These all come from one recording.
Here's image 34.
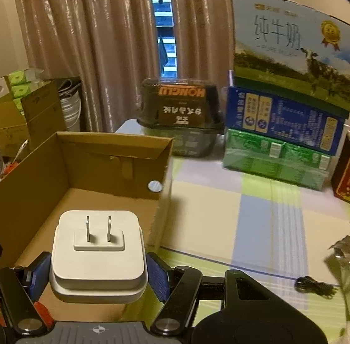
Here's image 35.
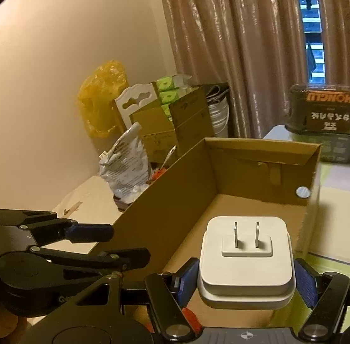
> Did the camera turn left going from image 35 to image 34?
no
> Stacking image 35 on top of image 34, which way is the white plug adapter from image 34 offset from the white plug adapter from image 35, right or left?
left
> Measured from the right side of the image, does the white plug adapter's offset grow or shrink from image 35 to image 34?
grow
